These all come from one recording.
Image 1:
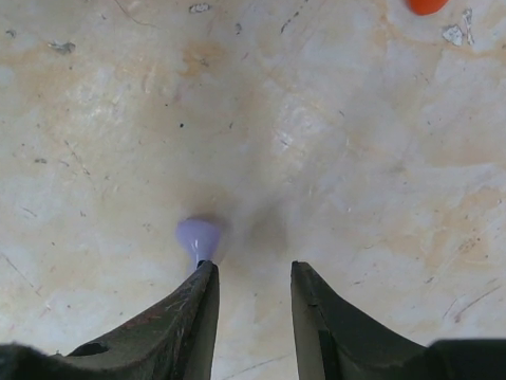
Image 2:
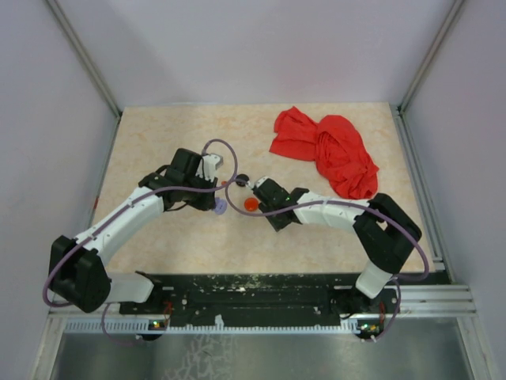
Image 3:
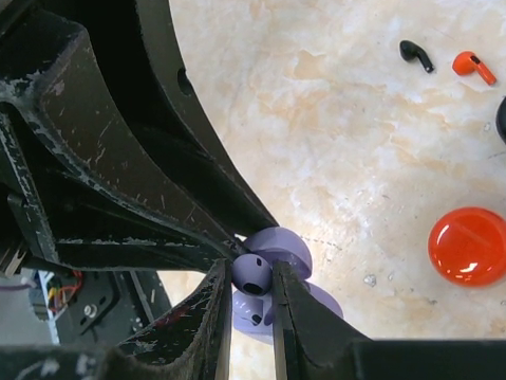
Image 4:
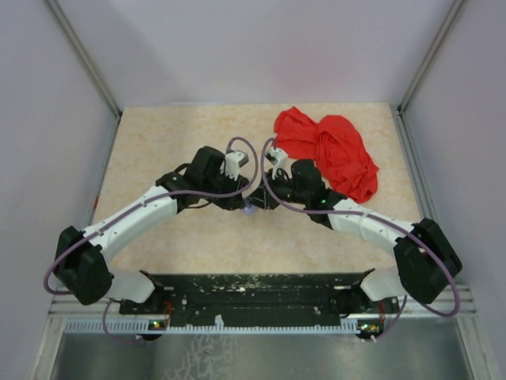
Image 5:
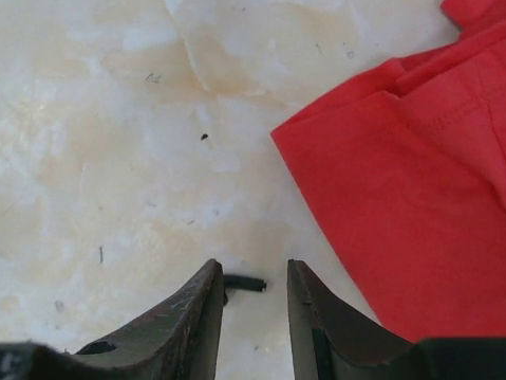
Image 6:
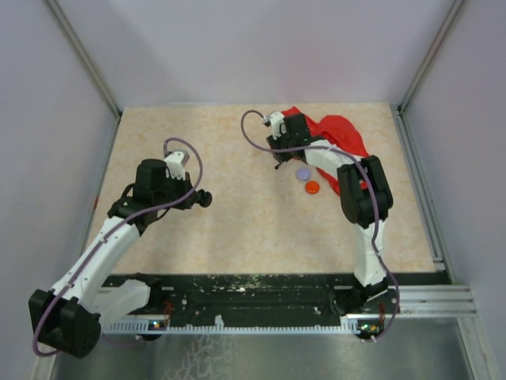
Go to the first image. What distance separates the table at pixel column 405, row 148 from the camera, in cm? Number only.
15.5
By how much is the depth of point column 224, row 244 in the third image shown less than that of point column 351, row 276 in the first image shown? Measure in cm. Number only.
2.6
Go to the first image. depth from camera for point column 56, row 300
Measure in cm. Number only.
16.0
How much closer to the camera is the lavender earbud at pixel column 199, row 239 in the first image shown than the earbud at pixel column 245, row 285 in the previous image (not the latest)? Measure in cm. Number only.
3.3
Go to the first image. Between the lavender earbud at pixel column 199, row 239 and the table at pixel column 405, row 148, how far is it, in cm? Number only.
8.5
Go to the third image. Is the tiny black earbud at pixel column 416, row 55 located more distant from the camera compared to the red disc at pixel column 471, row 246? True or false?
true
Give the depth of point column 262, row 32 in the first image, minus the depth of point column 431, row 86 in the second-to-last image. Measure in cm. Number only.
-2.9
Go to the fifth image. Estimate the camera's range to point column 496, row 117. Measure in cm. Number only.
16.0
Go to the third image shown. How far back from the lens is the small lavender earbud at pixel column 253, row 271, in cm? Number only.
13.7
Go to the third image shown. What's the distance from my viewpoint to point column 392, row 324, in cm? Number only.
26.9
